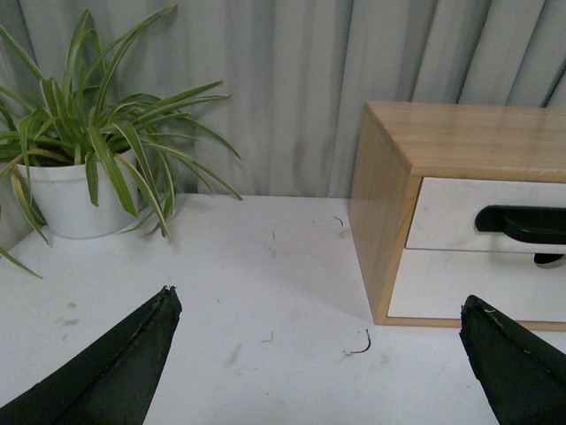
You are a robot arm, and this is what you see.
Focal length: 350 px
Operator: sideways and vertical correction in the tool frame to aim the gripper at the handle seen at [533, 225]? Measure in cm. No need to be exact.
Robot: 22cm right, then 10cm down
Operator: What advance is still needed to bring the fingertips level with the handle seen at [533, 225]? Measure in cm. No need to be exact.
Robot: 20cm
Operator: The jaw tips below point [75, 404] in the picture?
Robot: no
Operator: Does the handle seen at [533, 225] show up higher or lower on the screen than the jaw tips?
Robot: higher
